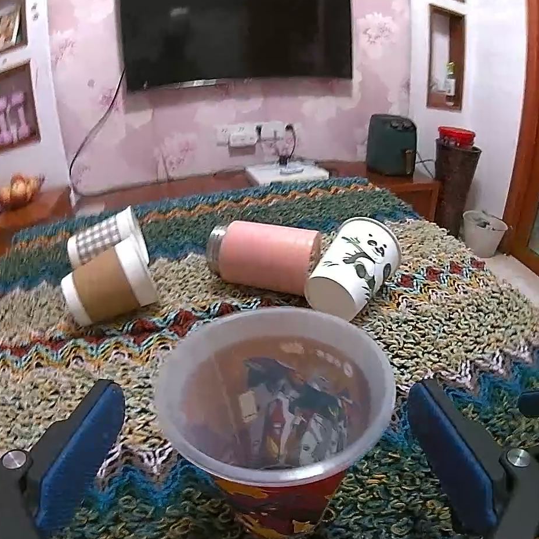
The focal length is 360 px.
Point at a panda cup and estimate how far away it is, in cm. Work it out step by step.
Position in the image: (354, 267)
Edges: (325, 251), (380, 287)
Size in pixels = sqrt((380 - 325)^2 + (287 - 251)^2) = 66 px
Physical size: about 5.9 cm
Distance from the camera = focal length * physical size / size in pixels = 360 * 5.9 / 66 = 32.2 cm
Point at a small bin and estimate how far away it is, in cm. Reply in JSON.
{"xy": [485, 232], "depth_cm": 159.1}
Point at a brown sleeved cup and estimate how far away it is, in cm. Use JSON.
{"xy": [111, 287], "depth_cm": 29.9}
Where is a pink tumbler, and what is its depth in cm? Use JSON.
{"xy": [267, 255], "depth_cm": 32.7}
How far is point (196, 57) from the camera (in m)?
1.324
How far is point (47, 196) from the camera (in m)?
1.289
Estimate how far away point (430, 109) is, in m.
1.664
